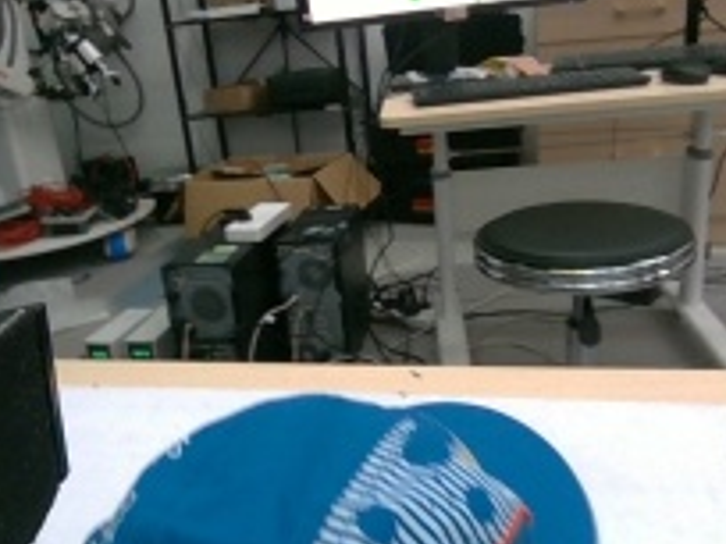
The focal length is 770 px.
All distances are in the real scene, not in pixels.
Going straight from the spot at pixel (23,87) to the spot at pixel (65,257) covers 0.6 m.
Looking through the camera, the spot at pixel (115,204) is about 2.9 m away.
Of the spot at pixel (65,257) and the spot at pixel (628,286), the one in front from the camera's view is the spot at pixel (628,286).
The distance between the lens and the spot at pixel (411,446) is 0.2 m.
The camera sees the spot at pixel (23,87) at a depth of 2.7 m.
